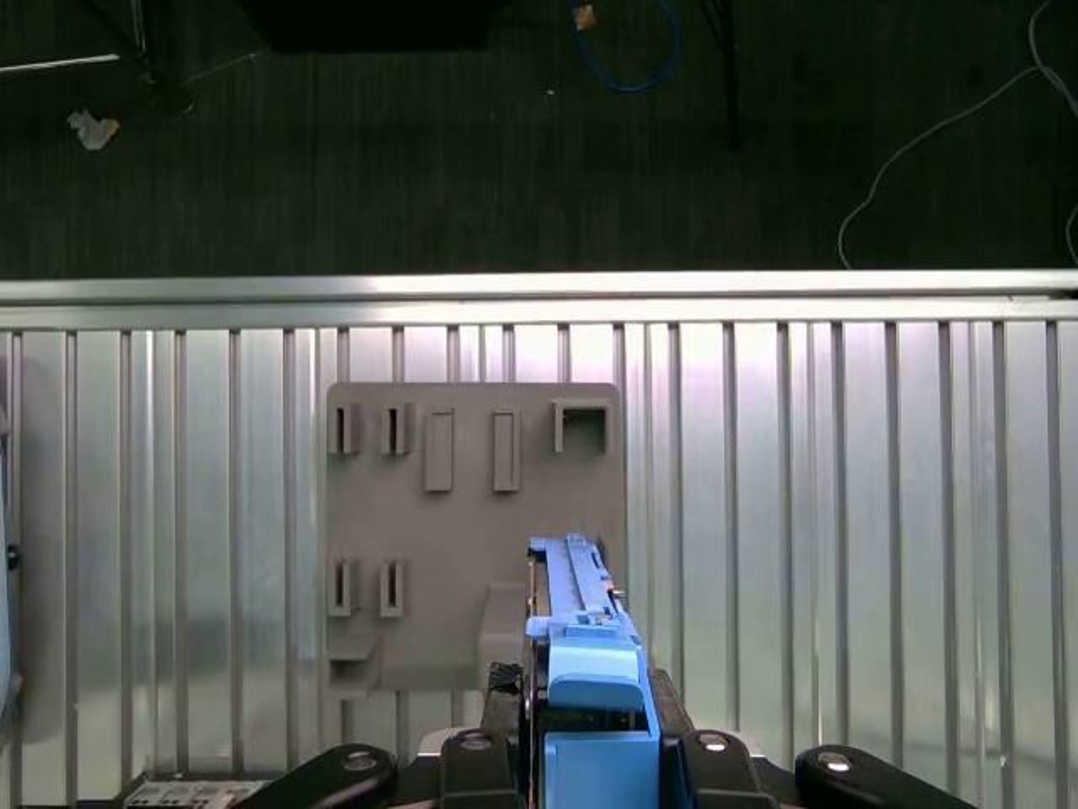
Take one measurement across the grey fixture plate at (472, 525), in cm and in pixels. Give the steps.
Actual size ~ 21.6 cm
Edge pixels: (473, 383), (473, 688)
Apparent size = 688 - 383 = 305 px
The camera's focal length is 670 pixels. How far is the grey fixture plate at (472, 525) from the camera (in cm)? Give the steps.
Distance = focal length * actual size / apparent size = 670 * 21.6 / 305 = 47.4 cm
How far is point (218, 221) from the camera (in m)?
1.293
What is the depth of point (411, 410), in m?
0.465
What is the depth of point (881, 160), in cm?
130.8
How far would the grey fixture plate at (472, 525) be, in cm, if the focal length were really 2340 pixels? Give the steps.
Distance = focal length * actual size / apparent size = 2340 * 21.6 / 305 = 165.7 cm
